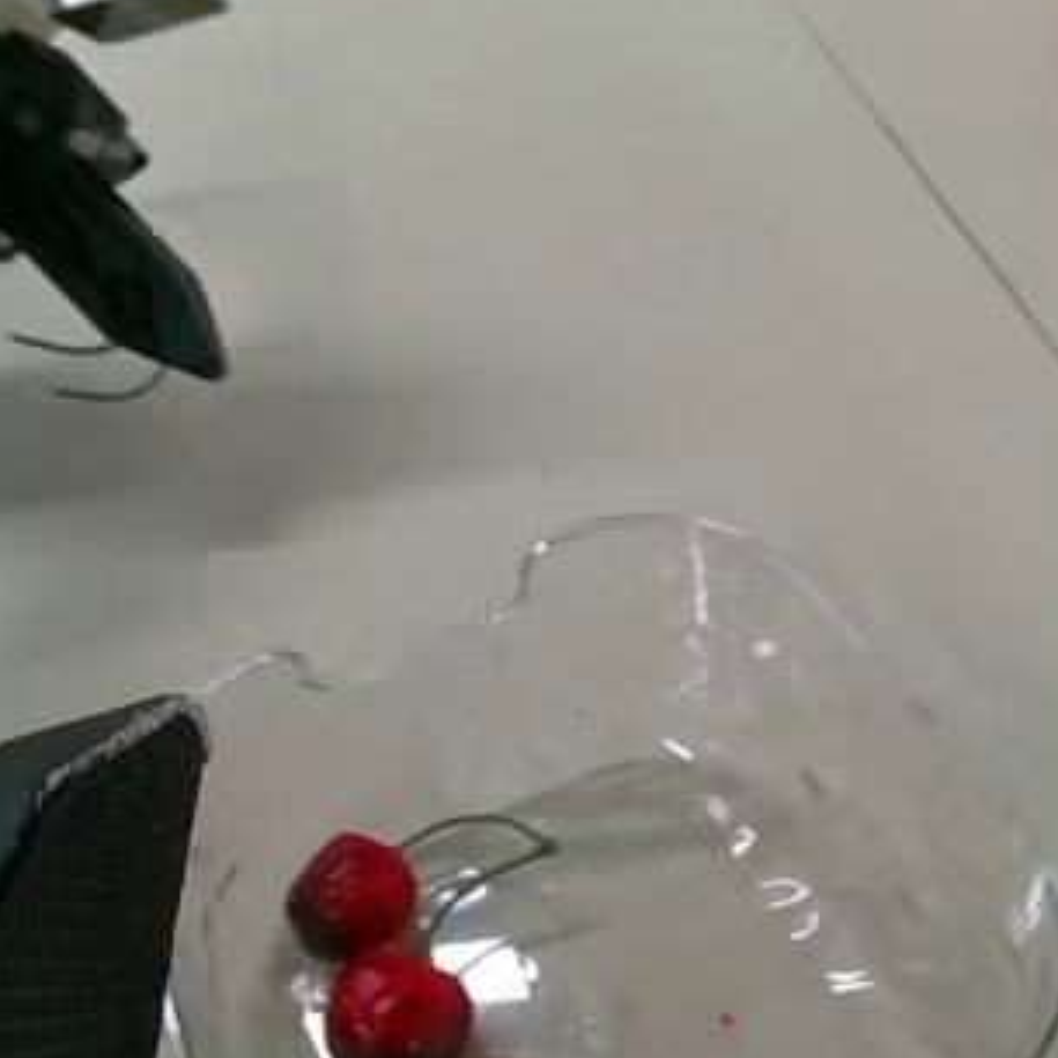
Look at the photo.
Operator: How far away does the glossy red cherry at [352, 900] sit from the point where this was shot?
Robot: 0.304 meters.
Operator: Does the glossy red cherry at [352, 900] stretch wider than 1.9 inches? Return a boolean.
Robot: False
